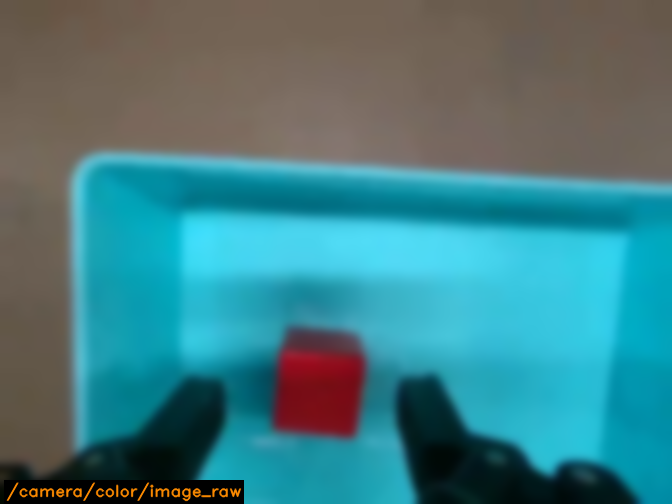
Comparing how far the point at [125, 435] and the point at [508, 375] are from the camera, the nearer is the point at [125, 435].
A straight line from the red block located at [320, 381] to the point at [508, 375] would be 6.0 inches long.
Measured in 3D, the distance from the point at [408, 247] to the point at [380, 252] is 0.8 inches.
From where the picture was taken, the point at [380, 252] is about 10.7 inches away.
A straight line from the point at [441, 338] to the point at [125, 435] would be 7.8 inches long.
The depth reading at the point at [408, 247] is 10.7 inches.
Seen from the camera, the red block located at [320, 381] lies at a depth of 8.0 inches.
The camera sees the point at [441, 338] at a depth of 11.0 inches.
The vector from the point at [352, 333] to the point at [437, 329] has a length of 2.3 inches.
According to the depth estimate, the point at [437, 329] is 11.0 inches from the camera.
